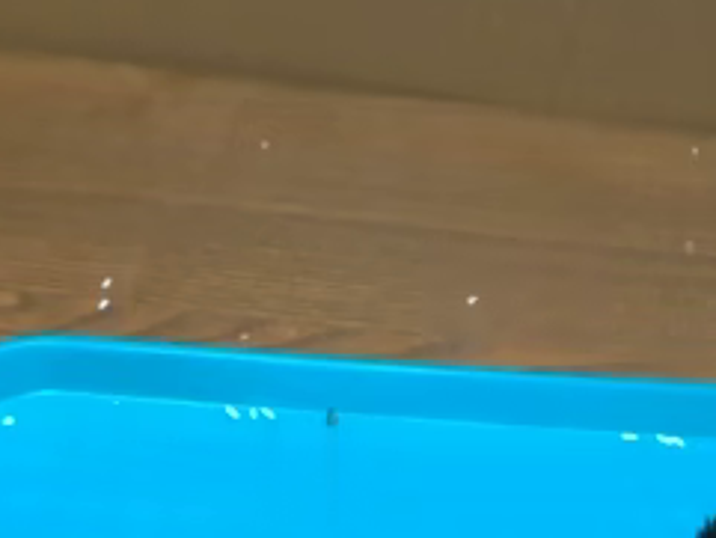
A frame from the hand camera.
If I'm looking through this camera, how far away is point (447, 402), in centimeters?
Maybe 36.8 cm.
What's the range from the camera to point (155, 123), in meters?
0.536 m.
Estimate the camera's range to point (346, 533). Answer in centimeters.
I'd estimate 31.4 cm.
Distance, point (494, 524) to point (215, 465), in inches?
I get 3.7 in.
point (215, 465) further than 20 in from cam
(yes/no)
No
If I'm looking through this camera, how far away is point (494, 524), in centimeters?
Maybe 32.9 cm.
